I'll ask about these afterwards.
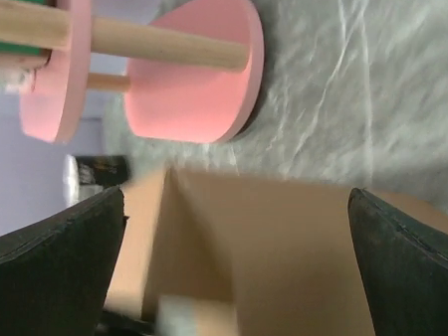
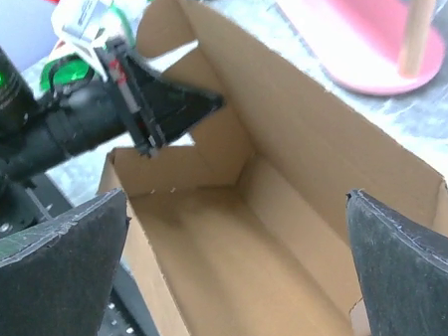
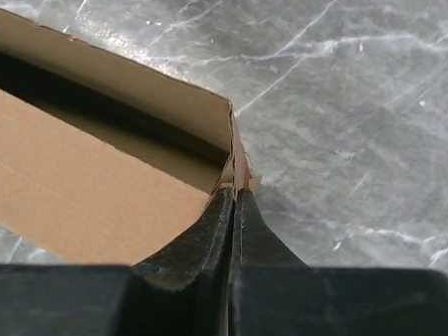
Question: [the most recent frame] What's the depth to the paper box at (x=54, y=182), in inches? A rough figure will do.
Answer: 7 inches

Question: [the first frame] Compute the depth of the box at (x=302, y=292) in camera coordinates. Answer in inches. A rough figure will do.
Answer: 6 inches

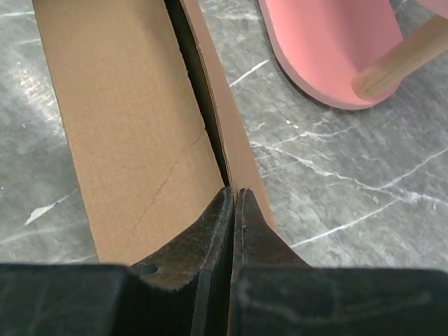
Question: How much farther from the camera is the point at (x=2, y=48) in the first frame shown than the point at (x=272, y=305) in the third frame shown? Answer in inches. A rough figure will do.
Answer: 12 inches

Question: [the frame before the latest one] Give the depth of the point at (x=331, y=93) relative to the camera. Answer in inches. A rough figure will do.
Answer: 14 inches

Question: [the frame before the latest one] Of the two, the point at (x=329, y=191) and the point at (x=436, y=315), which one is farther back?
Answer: the point at (x=329, y=191)

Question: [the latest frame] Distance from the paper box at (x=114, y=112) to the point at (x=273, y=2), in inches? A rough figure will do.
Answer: 12 inches

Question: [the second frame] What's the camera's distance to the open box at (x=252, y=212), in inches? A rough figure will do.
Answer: 19 inches

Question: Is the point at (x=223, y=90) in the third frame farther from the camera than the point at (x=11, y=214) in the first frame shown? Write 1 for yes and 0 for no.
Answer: 0

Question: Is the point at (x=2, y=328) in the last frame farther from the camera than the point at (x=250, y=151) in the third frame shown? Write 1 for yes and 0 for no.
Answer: 0

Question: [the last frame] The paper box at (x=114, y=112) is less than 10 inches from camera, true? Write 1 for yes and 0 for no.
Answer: 1

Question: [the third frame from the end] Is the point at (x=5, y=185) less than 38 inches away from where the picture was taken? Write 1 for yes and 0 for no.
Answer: 1

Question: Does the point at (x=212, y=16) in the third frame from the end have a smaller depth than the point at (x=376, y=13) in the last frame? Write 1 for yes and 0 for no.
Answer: 1

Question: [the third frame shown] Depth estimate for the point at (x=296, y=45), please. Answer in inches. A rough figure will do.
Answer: 14 inches

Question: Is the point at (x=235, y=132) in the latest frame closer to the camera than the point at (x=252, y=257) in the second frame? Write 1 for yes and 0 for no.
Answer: 1

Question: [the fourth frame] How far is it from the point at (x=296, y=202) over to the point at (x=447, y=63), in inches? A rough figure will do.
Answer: 13 inches

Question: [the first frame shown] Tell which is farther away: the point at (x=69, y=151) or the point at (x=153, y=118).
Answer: the point at (x=69, y=151)

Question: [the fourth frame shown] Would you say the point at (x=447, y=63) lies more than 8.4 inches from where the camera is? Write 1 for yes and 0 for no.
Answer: 1

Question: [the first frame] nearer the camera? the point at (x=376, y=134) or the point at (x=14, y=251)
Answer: the point at (x=14, y=251)

